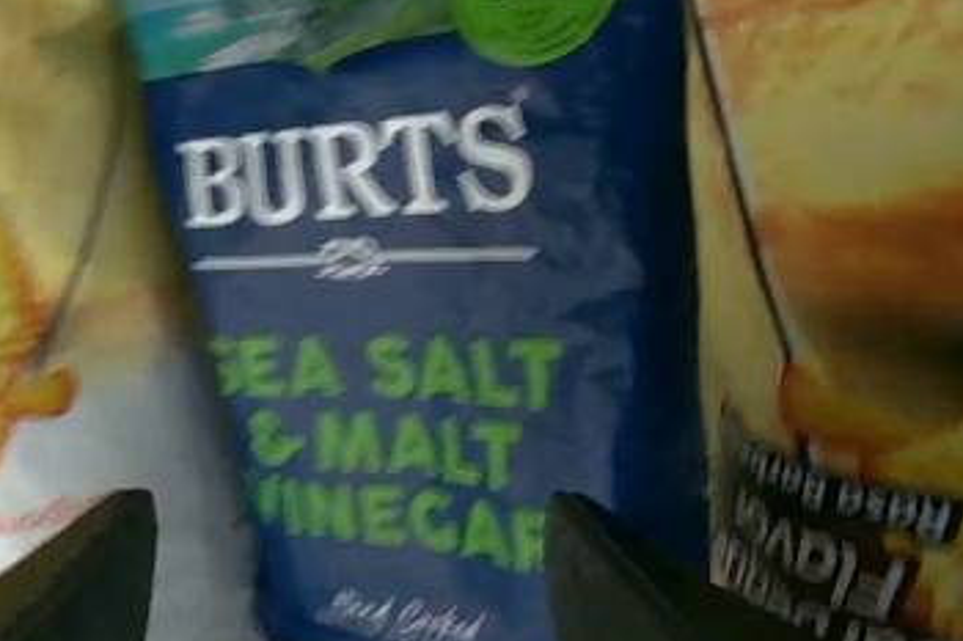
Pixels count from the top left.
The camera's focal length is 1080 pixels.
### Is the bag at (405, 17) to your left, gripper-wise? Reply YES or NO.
NO

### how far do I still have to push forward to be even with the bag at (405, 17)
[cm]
9.5

